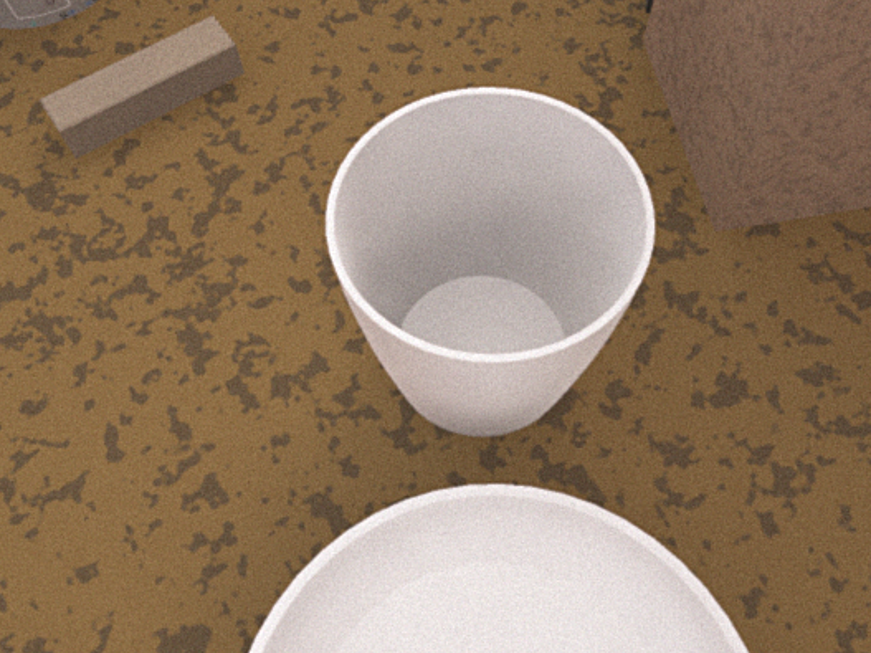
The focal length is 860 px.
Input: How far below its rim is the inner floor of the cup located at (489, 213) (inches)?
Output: 3 inches
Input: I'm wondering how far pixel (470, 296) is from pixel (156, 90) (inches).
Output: 6 inches
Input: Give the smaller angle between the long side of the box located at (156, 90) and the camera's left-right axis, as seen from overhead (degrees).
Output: 35°
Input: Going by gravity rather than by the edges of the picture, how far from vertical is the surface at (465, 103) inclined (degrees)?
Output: 4°
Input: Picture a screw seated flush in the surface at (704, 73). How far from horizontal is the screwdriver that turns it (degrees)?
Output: 0°
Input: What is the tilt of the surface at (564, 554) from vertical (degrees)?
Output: 45°
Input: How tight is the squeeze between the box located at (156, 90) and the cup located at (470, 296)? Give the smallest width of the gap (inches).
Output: 5 inches
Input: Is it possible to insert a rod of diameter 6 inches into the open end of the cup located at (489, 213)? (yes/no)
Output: No
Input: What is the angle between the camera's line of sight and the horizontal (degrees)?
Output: 63°
